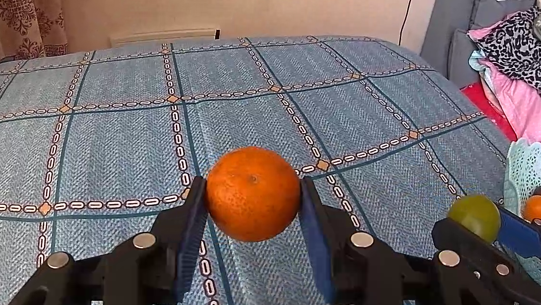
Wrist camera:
Taking depth into account, the grey cushion located at column 463, row 75 and the orange located at column 252, row 187 are 159.2 centimetres apart.
Straight-line distance, the green fruit located at column 476, row 213 to the blue patterned cloth located at column 66, row 152: 32.1 centimetres.
Edge to edge, the orange located at column 252, row 187 spans 3.7 centimetres.
The range from the camera to the orange located at column 252, row 187 is 10.6 centimetres.
